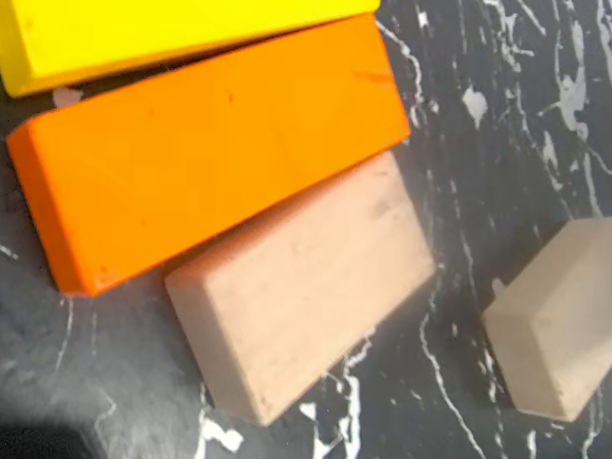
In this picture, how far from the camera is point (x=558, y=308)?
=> 180 millimeters
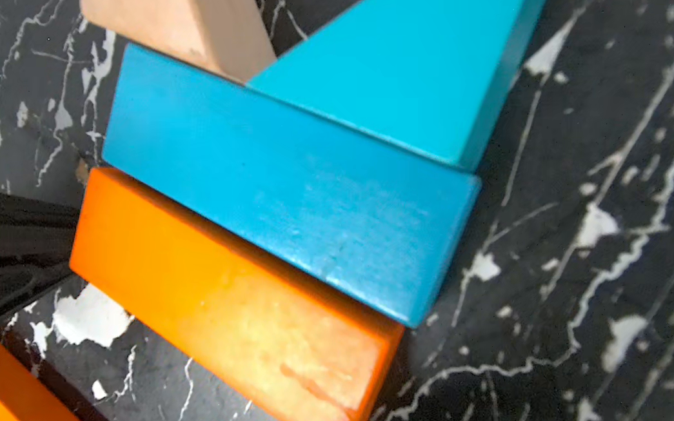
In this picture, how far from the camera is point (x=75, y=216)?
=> 127 millimeters
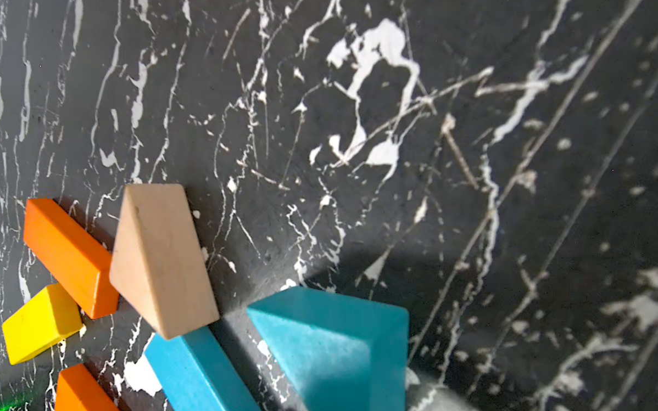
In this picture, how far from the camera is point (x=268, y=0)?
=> 135 millimeters
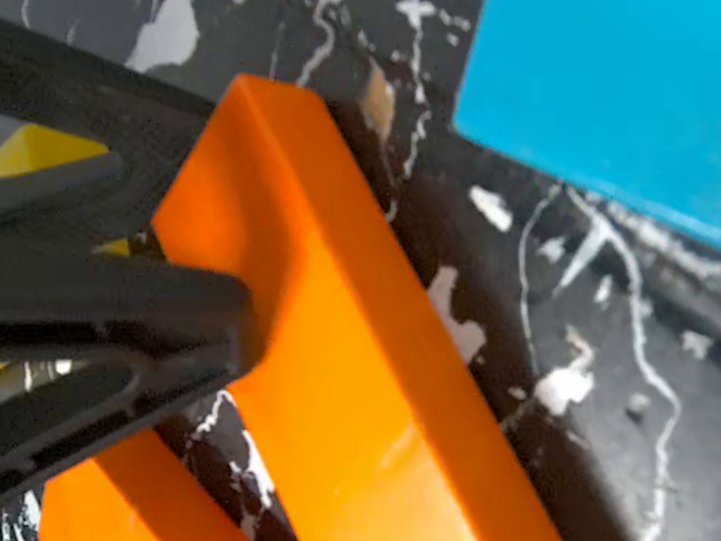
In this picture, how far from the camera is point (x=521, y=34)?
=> 75 millimeters
